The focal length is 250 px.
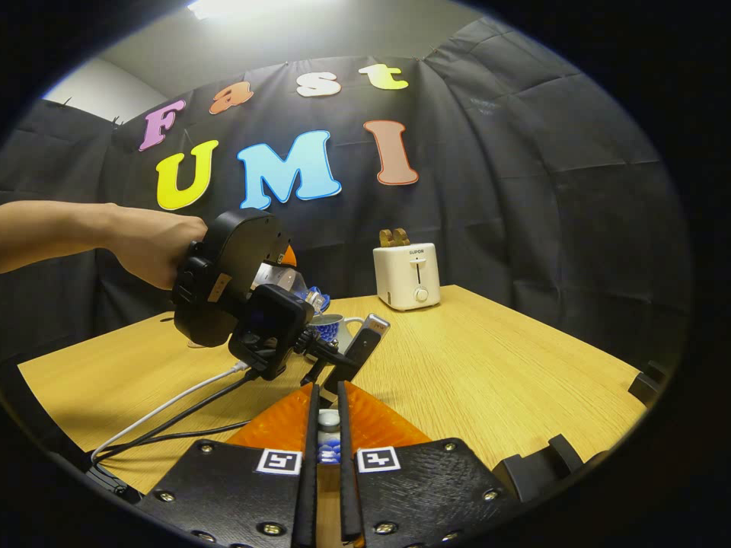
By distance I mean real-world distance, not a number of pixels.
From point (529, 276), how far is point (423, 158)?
1.904 feet

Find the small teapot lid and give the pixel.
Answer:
(329, 426)

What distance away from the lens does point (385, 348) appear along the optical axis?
36.4 cm

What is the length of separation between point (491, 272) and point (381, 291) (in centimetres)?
39.6

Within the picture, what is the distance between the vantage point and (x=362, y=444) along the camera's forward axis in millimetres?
74

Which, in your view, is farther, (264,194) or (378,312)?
(264,194)

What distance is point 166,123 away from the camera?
64.2cm

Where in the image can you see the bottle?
(286, 278)

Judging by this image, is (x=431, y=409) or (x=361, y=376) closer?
(x=431, y=409)

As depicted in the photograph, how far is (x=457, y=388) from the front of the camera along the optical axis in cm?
22.8

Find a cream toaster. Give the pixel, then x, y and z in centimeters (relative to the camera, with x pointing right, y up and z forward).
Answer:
(406,275), at (9.4, -0.5, 54.5)

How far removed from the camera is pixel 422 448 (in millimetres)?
63

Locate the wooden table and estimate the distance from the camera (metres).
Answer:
(507,365), 0.251 metres

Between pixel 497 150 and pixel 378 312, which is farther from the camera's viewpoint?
pixel 497 150

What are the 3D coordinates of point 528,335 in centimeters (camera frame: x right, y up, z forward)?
(26.9, -10.7, 32.1)

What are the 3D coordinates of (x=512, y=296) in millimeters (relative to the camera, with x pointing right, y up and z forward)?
(484, -77, 693)

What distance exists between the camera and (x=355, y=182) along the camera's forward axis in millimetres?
761

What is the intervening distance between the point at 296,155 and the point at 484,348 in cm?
83.0

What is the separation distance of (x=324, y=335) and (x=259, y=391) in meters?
0.129

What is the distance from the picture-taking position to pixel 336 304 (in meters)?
0.712

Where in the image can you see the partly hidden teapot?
(330, 327)

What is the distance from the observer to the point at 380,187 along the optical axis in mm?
775
